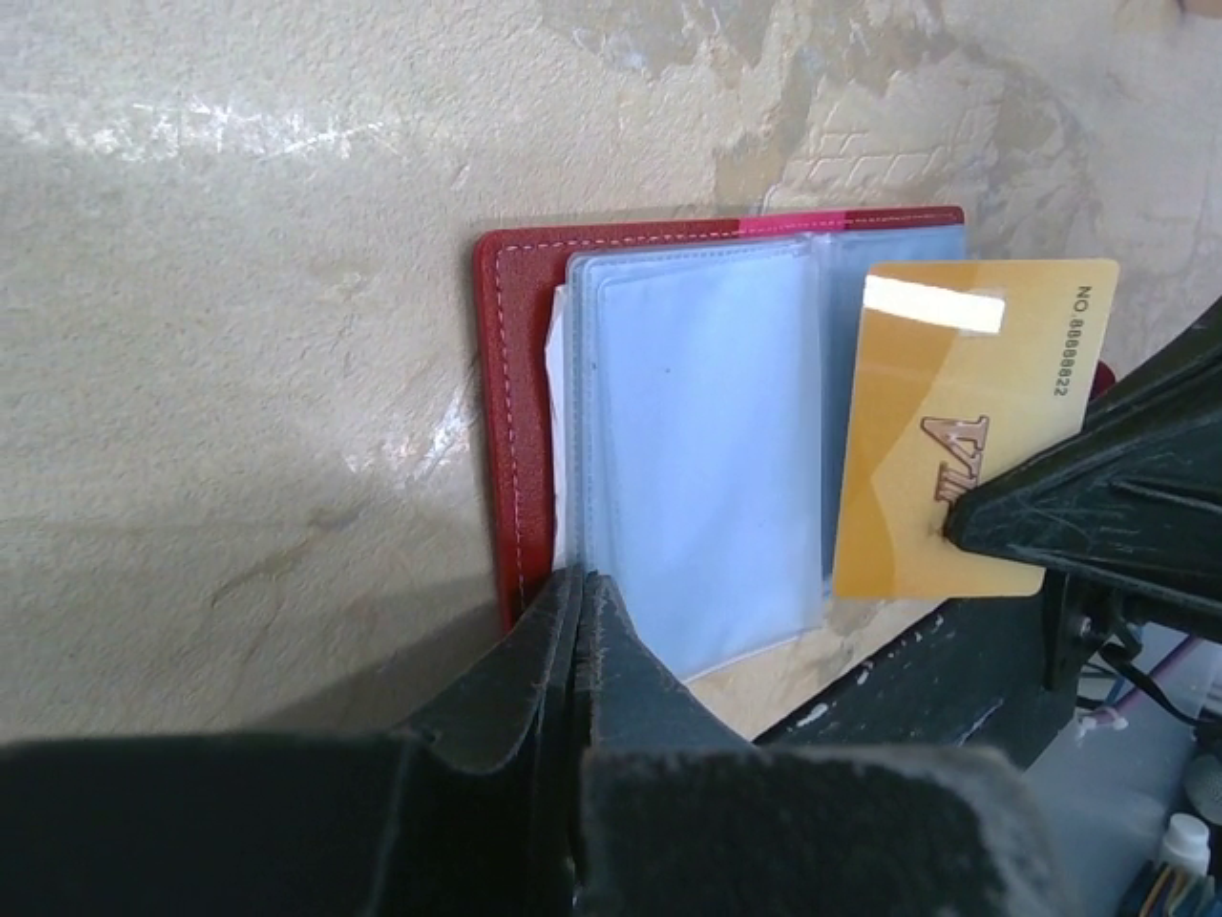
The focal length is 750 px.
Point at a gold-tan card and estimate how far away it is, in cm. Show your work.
Pixel: (978, 352)
Opposite edges: (852, 414), (1063, 438)
Size in the image = sqrt((1063 - 852)^2 + (438 - 414)^2) = 212 px
Real size ≈ 4.9 cm
Depth = focal length * real size / size in the image = 750 * 4.9 / 212 = 17.3 cm
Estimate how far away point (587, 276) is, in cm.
13.0
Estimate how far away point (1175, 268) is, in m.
0.354
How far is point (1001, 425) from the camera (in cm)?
17.1
